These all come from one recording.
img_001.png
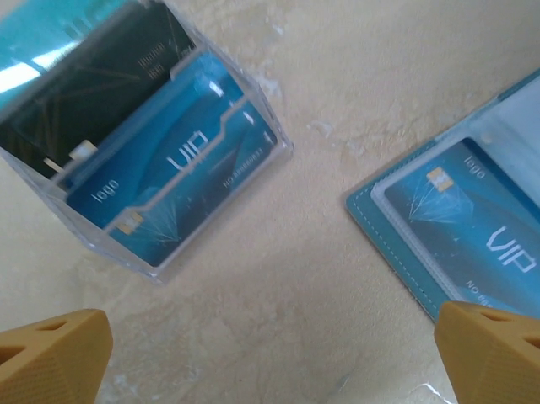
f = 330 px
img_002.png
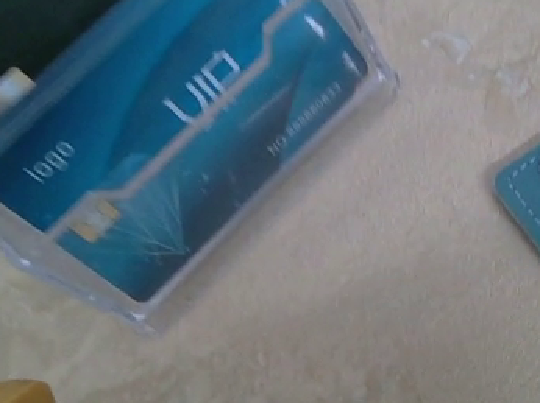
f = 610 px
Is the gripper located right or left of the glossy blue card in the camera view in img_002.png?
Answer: right
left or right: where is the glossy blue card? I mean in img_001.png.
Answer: left
